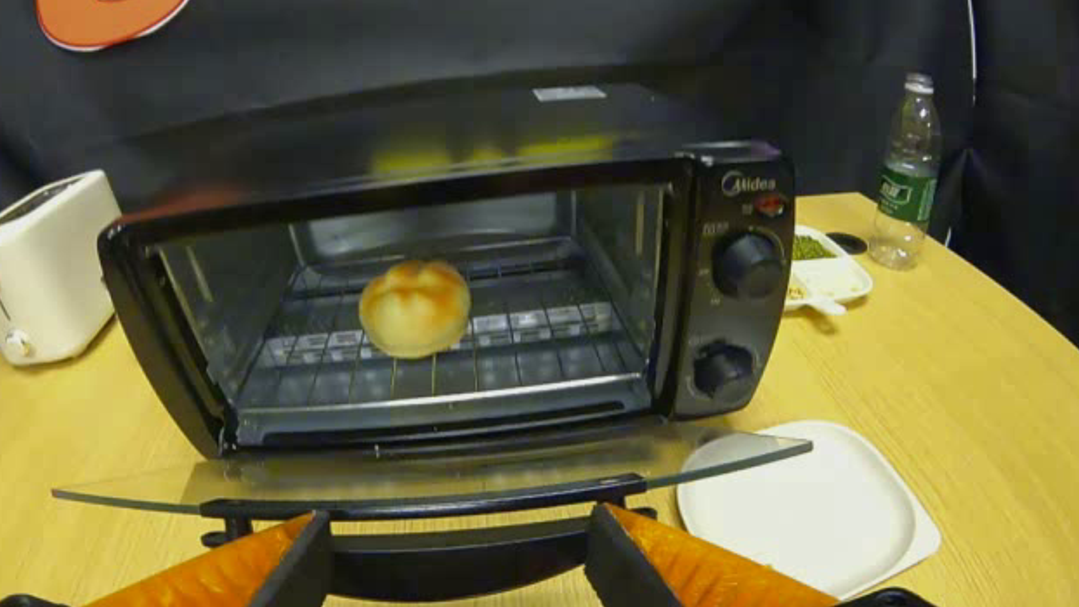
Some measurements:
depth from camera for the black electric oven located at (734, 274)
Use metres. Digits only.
0.224
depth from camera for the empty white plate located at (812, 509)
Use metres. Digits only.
0.229
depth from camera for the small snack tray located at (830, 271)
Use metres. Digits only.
0.407
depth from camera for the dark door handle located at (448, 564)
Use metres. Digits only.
0.133
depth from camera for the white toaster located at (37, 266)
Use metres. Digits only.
0.387
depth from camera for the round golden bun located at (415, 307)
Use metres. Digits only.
0.311
